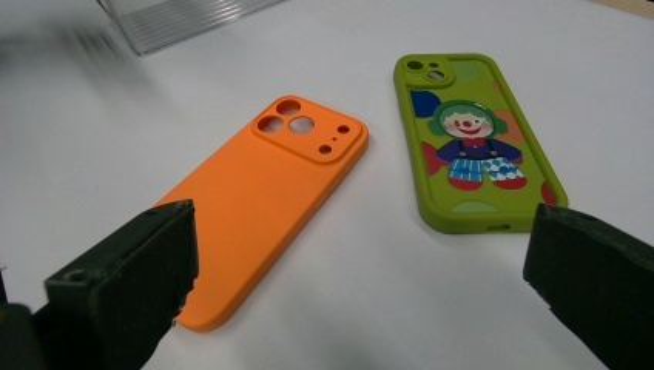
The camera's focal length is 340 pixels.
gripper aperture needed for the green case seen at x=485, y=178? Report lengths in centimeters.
approx. 7.6 centimeters
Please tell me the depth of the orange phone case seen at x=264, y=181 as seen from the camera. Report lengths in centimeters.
approx. 19.1 centimeters
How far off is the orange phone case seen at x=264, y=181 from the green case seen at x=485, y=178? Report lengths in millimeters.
approx. 123 millimeters
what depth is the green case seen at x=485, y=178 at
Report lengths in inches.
approx. 7.2 inches
